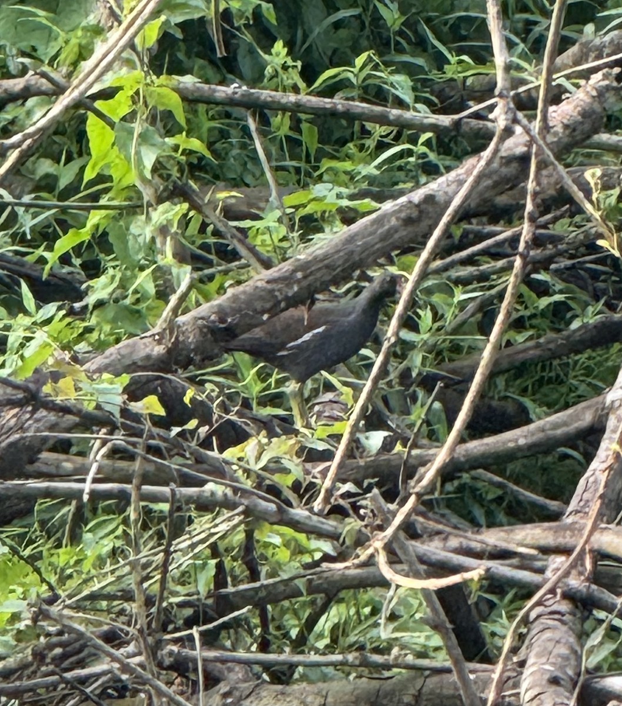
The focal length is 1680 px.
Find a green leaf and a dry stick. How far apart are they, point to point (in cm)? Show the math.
Green leaf: pixel (67, 245), depth ≈ 340.3 cm
Dry stick: pixel (403, 314), depth ≈ 244.0 cm
Offset in the image plane ≈ 64.8 cm
Depth offset = 340.3 - 244.0 = 96.3 cm
Distance = sqrt(offset in the image plane^2 + depth offset^2) = sqrt(64.8^2 + 96.3^2) = 116.1 cm
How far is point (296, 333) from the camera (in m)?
3.389
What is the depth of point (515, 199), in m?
3.866
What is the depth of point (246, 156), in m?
4.071
